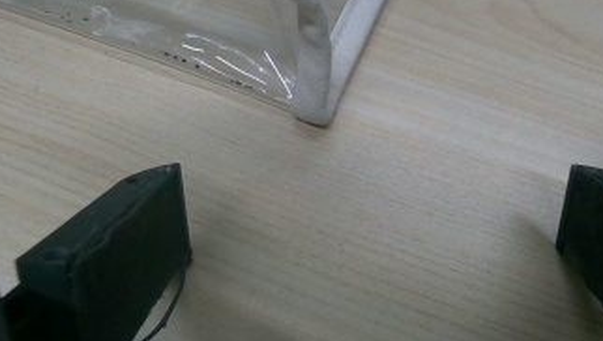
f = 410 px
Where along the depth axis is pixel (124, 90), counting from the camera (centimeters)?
It's 12.8 cm away.
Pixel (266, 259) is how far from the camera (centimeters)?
10.3 cm from the camera.
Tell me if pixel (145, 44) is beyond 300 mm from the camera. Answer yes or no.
no
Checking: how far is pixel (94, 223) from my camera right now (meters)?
The camera is 0.066 m from pixel (94, 223).
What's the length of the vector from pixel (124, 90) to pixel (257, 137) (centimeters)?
4.5 cm
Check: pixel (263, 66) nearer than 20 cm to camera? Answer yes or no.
yes
